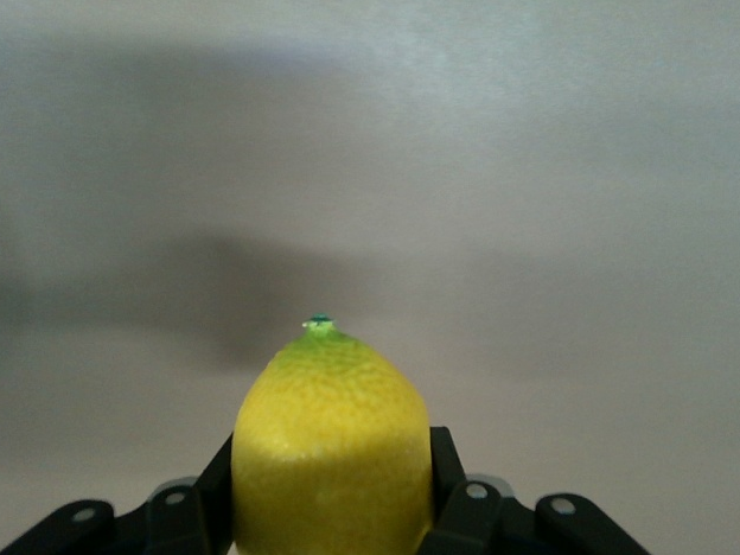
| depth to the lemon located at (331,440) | 0.114m |
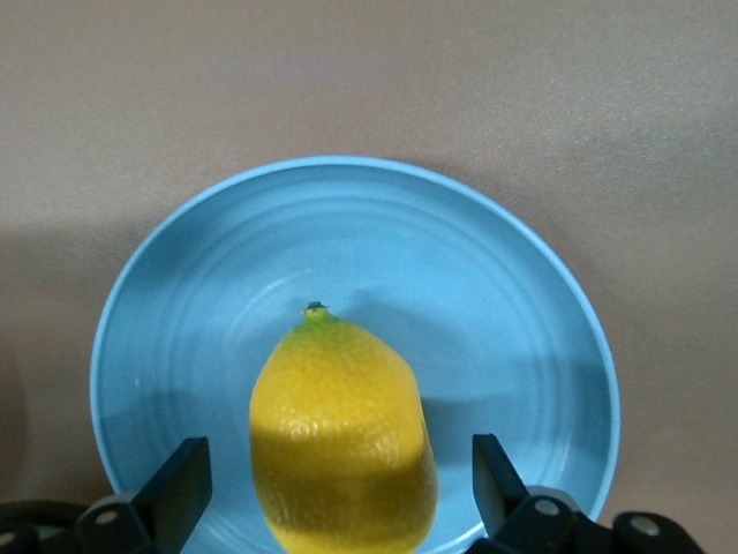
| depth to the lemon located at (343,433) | 0.128m |
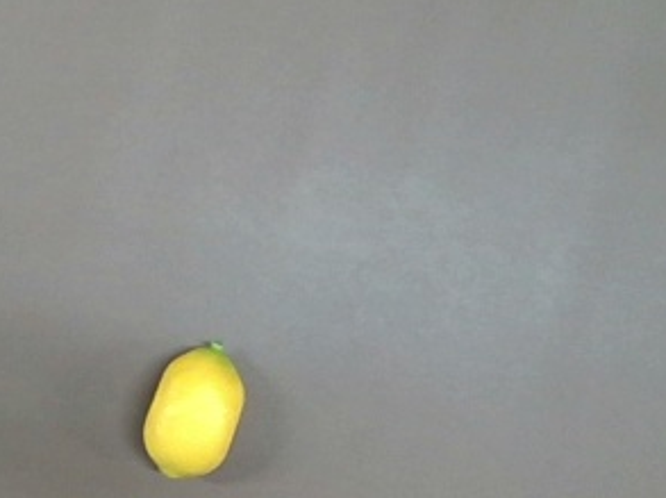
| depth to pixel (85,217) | 0.597m |
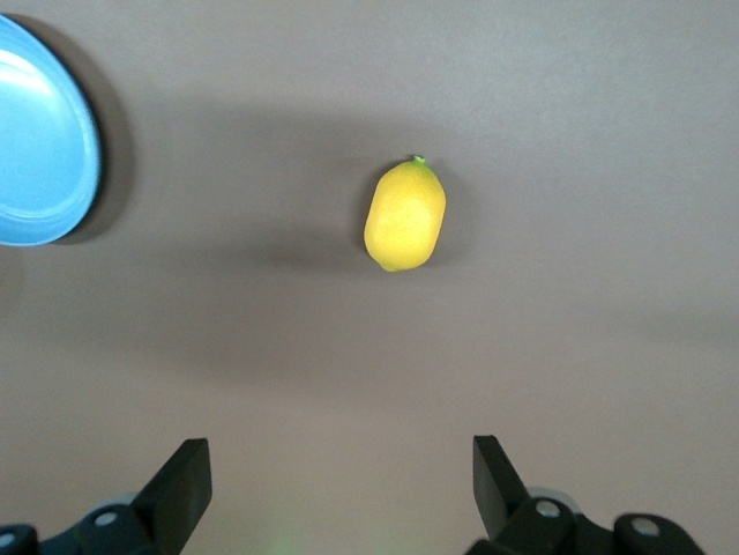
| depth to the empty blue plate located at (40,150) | 0.398m |
